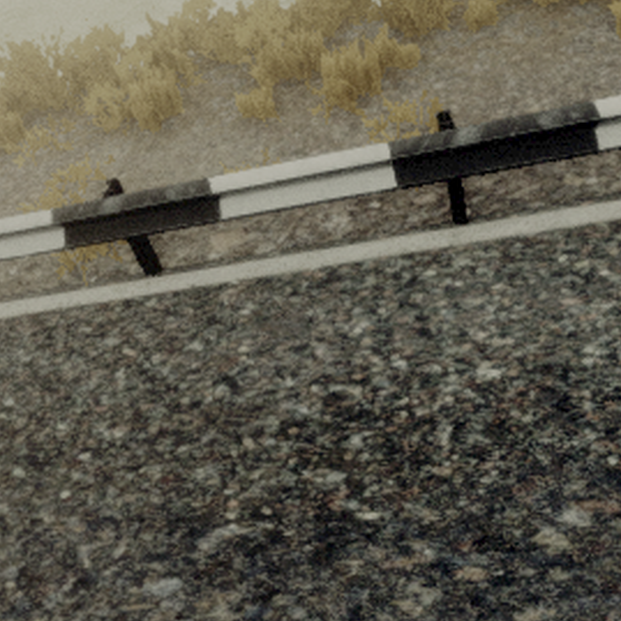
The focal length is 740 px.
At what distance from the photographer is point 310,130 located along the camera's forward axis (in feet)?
18.8

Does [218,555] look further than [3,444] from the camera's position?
No

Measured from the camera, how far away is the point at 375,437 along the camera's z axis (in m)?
3.61

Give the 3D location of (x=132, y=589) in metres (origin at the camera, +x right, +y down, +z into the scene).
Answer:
(-0.79, 1.18, 3.34)

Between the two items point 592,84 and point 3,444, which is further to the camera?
point 592,84

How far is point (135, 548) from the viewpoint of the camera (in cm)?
347

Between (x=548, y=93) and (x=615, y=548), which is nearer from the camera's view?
(x=615, y=548)

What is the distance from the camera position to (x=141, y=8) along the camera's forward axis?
31.6 ft

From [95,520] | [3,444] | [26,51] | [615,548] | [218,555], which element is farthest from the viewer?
[26,51]

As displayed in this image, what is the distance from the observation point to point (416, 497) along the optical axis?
3374mm

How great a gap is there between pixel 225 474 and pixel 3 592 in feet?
3.70

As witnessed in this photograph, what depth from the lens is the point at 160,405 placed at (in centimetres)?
400

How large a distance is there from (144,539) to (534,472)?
172cm

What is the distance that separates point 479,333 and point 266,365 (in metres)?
1.09

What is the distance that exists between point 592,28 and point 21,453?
16.7ft

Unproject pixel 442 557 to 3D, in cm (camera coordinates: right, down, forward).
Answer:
(49, 93, 319)

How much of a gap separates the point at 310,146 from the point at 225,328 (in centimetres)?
195

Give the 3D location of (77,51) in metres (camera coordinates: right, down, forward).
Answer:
(-2.31, -2.56, 6.77)

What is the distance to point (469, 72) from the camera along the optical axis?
5.76 m

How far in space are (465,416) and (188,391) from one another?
1418 mm

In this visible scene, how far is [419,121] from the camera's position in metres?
5.50

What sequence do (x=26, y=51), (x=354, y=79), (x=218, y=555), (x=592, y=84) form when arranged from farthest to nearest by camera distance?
(x=26, y=51)
(x=354, y=79)
(x=592, y=84)
(x=218, y=555)

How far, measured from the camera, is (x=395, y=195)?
16.4ft
